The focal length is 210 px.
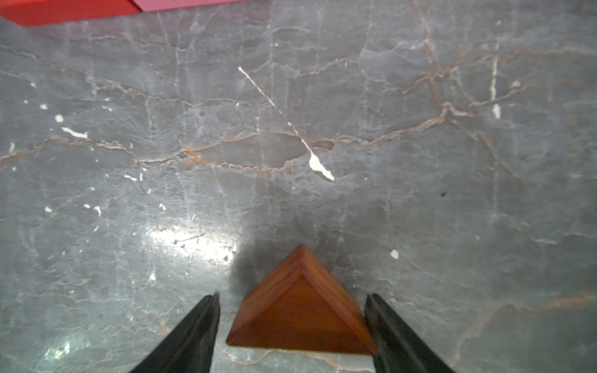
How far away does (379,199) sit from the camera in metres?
0.102

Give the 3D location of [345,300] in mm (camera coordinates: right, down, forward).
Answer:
(23, 46, 89)

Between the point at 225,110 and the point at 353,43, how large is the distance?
67 millimetres

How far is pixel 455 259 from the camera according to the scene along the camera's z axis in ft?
0.336

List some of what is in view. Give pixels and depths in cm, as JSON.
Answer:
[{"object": "brown triangle", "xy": [300, 316], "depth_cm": 7.6}]

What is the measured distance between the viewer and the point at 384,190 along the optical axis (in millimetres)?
101

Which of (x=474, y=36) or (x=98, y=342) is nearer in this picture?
(x=474, y=36)

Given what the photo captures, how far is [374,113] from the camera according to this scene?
0.324ft

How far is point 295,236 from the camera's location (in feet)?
0.345

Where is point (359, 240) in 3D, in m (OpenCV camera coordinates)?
(0.033, 0.025, 0.104)

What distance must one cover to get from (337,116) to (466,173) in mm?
66

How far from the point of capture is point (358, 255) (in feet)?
0.342

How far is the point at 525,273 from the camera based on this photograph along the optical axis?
0.333 ft

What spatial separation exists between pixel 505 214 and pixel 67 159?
220mm

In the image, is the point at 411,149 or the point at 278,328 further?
the point at 411,149

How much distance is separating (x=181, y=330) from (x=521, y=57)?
175 millimetres

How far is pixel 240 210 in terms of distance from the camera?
0.105 meters
